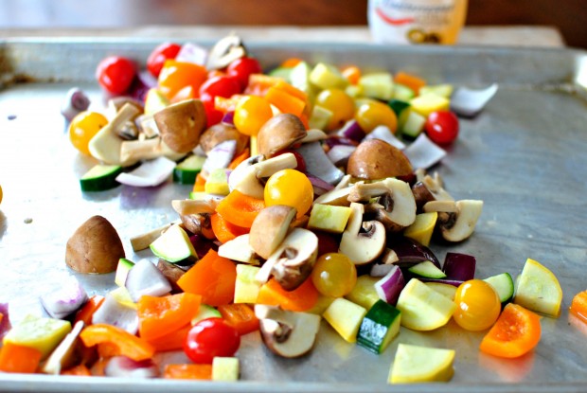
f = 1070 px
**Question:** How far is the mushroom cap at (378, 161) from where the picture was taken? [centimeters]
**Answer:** 66.4 centimeters

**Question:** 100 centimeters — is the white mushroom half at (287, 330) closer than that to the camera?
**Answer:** yep

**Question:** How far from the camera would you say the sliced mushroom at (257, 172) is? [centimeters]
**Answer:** 62.5 centimeters

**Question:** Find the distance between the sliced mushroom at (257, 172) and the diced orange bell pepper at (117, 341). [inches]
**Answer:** 5.3 inches

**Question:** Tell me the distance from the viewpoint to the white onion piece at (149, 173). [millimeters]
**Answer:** 725 millimeters

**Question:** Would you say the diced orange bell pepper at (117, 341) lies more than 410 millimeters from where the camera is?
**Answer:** yep

